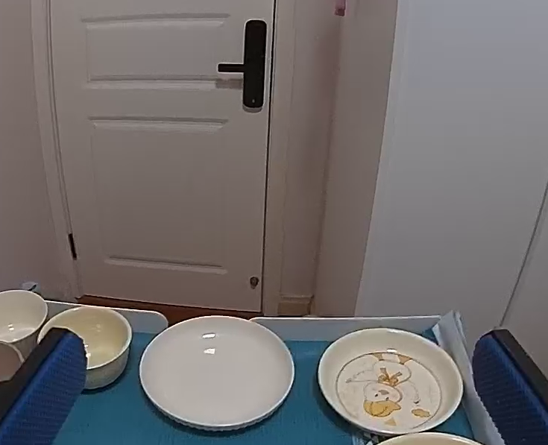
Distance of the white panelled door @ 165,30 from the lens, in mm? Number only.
1233
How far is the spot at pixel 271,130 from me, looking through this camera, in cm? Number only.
138.2
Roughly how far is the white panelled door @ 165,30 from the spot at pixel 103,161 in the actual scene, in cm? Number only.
49.2
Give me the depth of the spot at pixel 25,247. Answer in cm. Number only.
138.9
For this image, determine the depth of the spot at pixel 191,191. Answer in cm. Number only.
150.5
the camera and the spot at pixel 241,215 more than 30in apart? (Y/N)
Y
